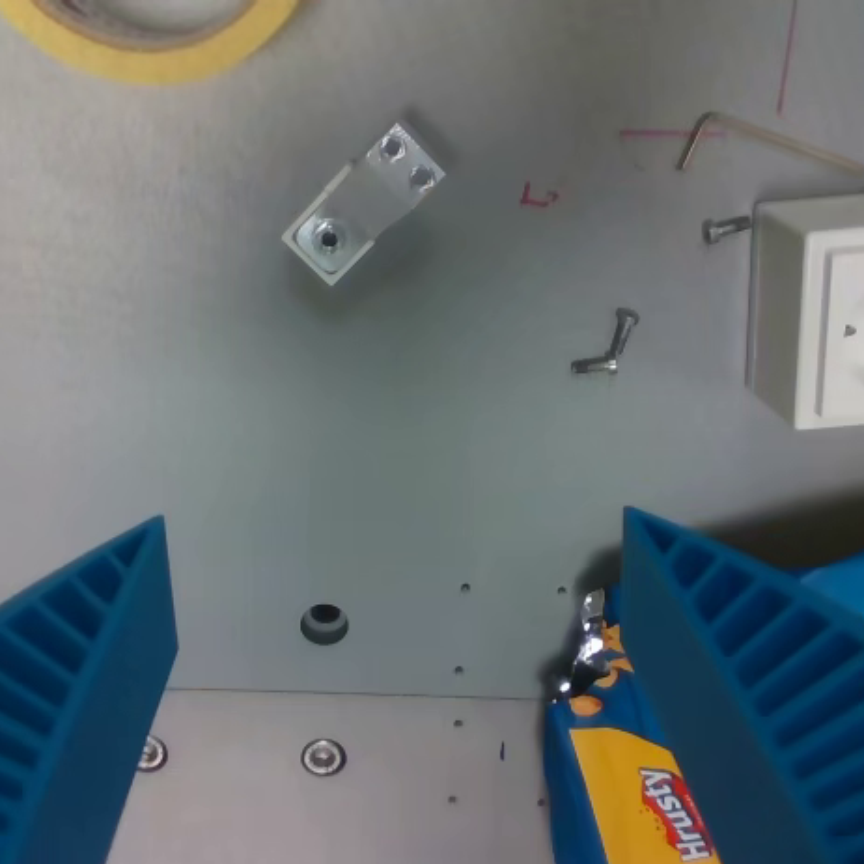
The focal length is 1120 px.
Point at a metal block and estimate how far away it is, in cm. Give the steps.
Location: (364, 200)
Endpoints: (303, 260), (421, 146)
Size in pixels = sqrt((421 - 303)^2 + (260 - 146)^2) = 164 px
Real size: about 5.2 cm
Distance from the camera = focal length * real size / size in pixels = 1120 * 5.2 / 164 = 35.5 cm
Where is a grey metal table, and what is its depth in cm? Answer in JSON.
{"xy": [344, 467], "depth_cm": 40.7}
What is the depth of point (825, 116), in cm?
36.0
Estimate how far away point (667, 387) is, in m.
0.396
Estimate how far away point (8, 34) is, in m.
0.348
